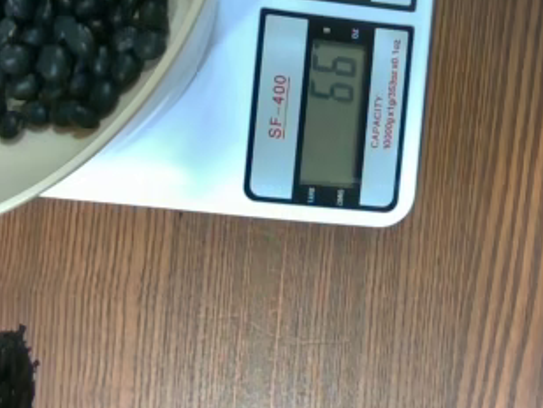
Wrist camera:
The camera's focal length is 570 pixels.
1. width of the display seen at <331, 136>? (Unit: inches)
Around 0.8in, I'd say.
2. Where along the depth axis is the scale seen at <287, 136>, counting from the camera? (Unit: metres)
About 0.202m.
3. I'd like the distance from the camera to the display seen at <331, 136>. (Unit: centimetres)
Around 20.4cm.
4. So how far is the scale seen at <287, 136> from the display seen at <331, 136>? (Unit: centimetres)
I'd say 1.6cm.
